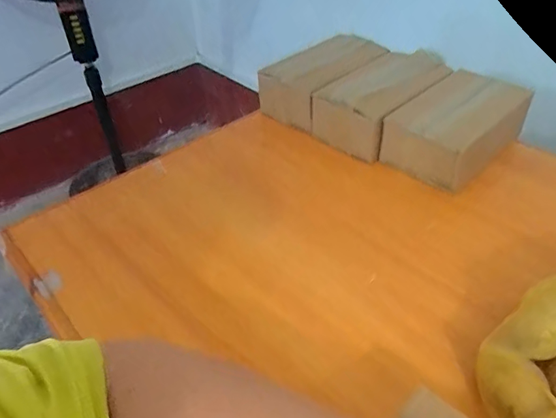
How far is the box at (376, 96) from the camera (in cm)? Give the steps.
Endpoints: (423, 50), (338, 149)
Actual size ≈ 19.7 cm
Size in the image = √((423 - 338)² + (149 - 50)²) = 130 px
Focal length ≈ 460 px
Distance from the camera = focal length × actual size / size in the image = 460 × 19.7 / 130 = 69.7 cm
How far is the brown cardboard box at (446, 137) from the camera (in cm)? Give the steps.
Endpoints: (397, 108), (506, 145)
Actual size ≈ 15.9 cm
Size in the image = √((506 - 397)² + (145 - 108)²) = 115 px
Distance from the camera = focal length × actual size / size in the image = 460 × 15.9 / 115 = 63.6 cm
